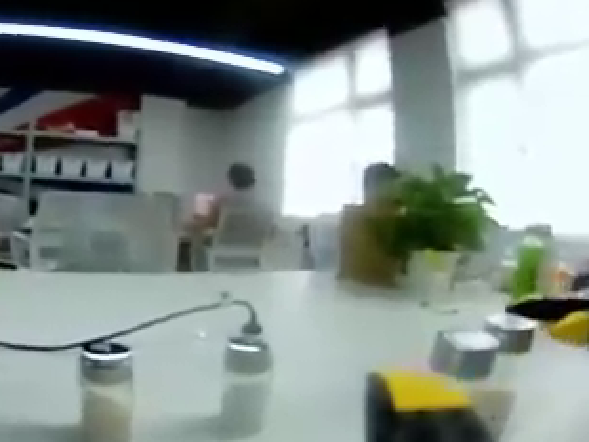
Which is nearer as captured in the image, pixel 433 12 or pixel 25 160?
pixel 433 12

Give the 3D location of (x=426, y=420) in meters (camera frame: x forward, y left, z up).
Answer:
(0.091, -0.037, -0.050)

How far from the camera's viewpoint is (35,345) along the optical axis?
1.472 ft

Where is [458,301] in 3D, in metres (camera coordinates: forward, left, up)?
(1.050, -0.475, -0.223)

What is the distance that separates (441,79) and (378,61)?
30.30 inches

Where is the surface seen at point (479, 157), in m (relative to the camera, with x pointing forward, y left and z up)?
(2.640, -1.361, 0.425)

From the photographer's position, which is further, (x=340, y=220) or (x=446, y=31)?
(x=446, y=31)

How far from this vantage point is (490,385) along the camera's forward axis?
28.6cm

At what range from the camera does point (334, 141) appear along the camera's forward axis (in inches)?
154.89

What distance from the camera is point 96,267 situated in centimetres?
145.8

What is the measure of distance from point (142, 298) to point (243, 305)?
0.234 metres

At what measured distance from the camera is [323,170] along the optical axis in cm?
407.7

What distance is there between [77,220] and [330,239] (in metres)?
1.019

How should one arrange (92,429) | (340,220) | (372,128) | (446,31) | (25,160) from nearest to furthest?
(92,429) → (340,220) → (446,31) → (372,128) → (25,160)

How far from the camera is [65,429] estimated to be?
284 mm

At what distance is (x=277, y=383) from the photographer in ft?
1.566

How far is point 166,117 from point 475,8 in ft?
13.667

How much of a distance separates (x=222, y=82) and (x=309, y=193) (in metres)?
2.373

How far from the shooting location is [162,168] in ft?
16.672

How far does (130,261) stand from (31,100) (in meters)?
4.087

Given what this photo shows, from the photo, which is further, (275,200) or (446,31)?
(275,200)

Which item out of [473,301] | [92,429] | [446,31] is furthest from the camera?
[446,31]

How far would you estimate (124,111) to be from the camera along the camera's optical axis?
187.69 inches
